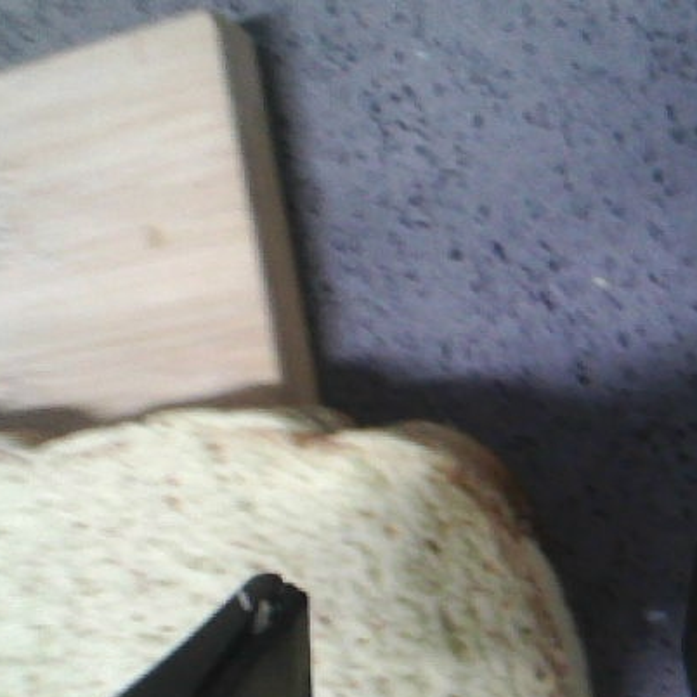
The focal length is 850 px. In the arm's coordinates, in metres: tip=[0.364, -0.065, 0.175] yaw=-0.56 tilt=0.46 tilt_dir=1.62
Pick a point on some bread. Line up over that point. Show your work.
Bread: pixel (85, 547)
Going straight down, the gripper lands at: (541, 587)
Offset right in the picture: about -0.089 m
Offset up in the picture: about 0.006 m
Picture right, in the arm's axes = (cos(yaw), sin(yaw)) = (cos(-0.56), sin(-0.56)) = (0.847, -0.531)
Picture up, in the arm's axes = (-sin(yaw), cos(yaw)) = (0.531, 0.847)
Move = offset right * picture right + offset up * picture up = -0.089 * (0.847, -0.531) + 0.006 * (0.531, 0.847) = (-0.072, 0.052) m
New position = tip + move = (0.364, -0.065) + (-0.072, 0.052) = (0.292, -0.013) m
Length of the move = sqrt((-0.072)^2 + 0.052^2) = 0.089 m
Lined up before moving (within 0.02 m)? 0.089 >= 0.02, so no
